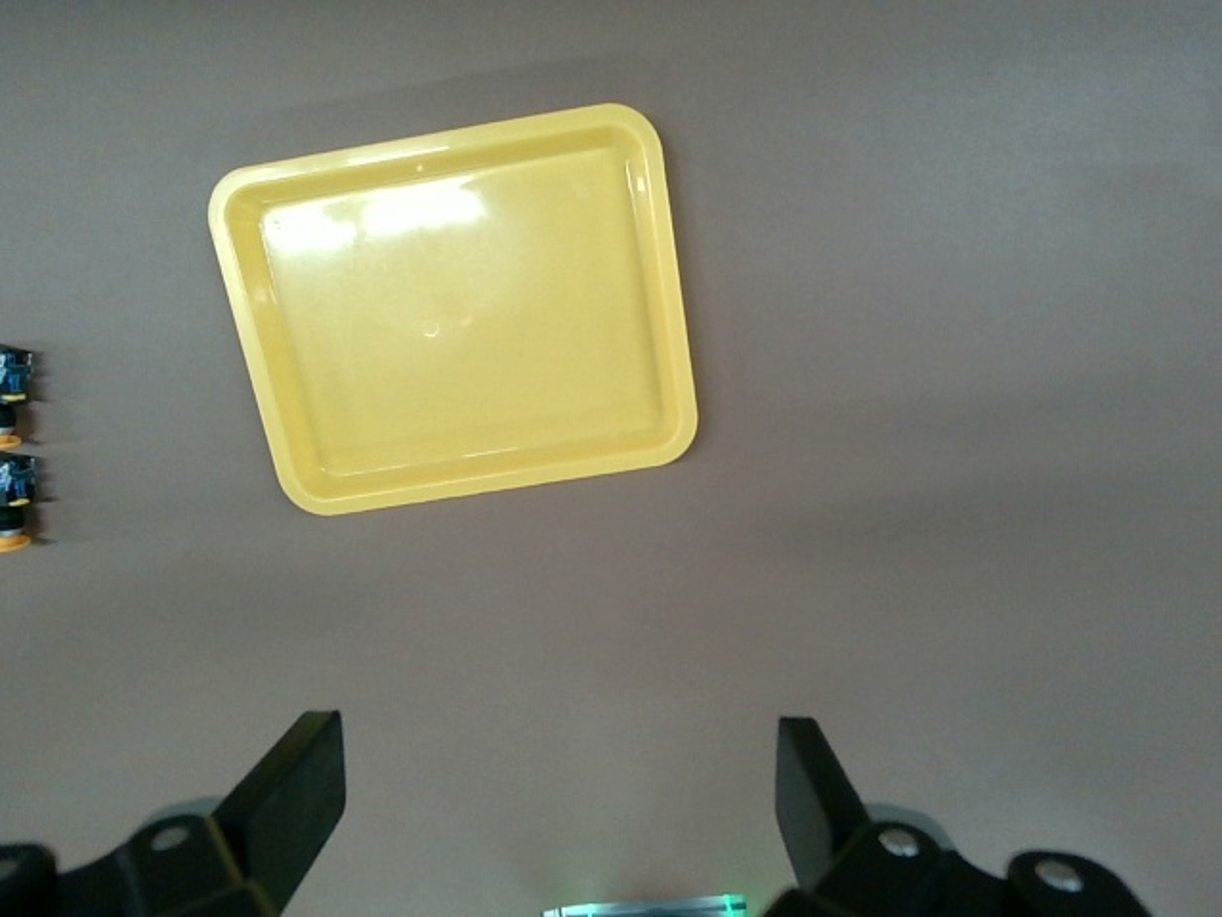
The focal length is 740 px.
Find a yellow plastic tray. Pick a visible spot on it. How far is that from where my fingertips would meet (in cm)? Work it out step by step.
Where the fingertips would meet: at (567, 730), depth ≈ 16.4 cm
Yellow plastic tray: at (455, 300), depth ≈ 57.5 cm
Forward = object depth - fingertip depth = 57.5 - 16.4 = 41.1 cm
Right of the fingertips ≈ -11.4 cm
Down from the fingertips ≈ -18.5 cm
Distance = √(forward² + right² + down²) = √(41.1² + (-11.4)² + (-18.5)²) = 46.5 cm
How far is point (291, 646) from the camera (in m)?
0.647
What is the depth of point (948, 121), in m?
0.538
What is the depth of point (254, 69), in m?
0.537
